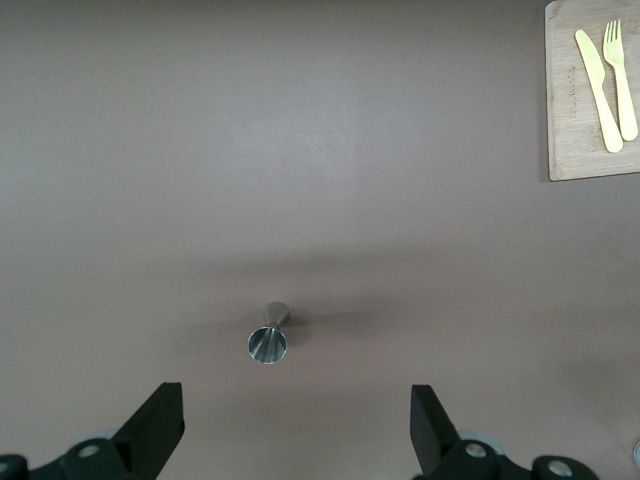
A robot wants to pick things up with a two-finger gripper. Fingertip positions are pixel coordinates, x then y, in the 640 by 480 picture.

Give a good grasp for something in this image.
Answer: [[244, 329], [295, 343]]

